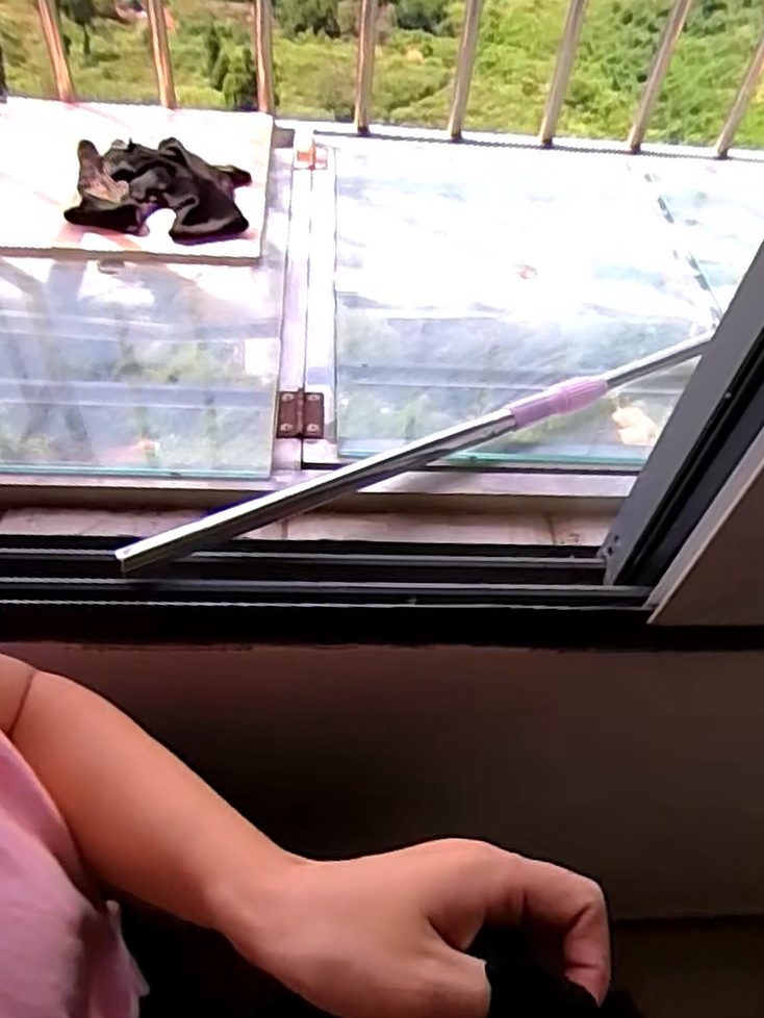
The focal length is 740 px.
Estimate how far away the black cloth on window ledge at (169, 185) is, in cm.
74.7
